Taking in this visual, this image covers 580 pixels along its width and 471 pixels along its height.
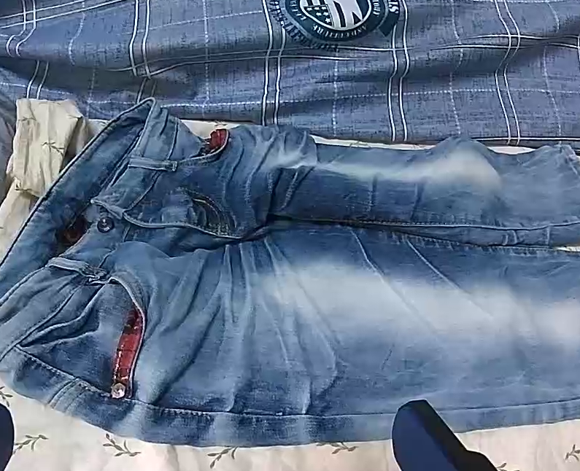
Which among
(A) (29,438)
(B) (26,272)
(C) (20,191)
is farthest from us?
(C) (20,191)

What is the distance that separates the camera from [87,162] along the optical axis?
415 millimetres

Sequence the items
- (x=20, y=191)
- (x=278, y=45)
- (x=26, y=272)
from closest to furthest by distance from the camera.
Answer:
1. (x=26, y=272)
2. (x=20, y=191)
3. (x=278, y=45)

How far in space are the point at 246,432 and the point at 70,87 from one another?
45.9 centimetres

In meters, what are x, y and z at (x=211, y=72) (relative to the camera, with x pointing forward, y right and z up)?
(0.504, -0.087, 0.196)

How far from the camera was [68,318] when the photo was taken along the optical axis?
276 mm

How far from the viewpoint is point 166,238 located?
1.197ft

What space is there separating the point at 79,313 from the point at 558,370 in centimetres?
35.2

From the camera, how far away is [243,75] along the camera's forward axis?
20.08 inches

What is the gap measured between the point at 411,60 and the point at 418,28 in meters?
0.045

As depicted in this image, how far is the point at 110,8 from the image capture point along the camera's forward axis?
48.6 cm

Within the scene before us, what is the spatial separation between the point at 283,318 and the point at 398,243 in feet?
0.442

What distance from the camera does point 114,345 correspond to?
26.1cm

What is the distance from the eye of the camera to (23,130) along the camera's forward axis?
15.10 inches

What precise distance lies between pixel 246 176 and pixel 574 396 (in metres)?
0.318

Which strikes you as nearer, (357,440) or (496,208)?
(357,440)

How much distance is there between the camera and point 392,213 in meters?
0.377

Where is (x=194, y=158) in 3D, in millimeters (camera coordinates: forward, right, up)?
(419, -90, 75)

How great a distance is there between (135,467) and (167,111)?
0.381m

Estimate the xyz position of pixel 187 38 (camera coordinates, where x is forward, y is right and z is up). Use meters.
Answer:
(0.469, -0.108, 0.229)

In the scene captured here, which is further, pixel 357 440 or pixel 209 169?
pixel 209 169

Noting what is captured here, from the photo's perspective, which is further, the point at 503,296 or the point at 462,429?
the point at 503,296

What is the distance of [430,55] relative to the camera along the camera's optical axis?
0.495 meters
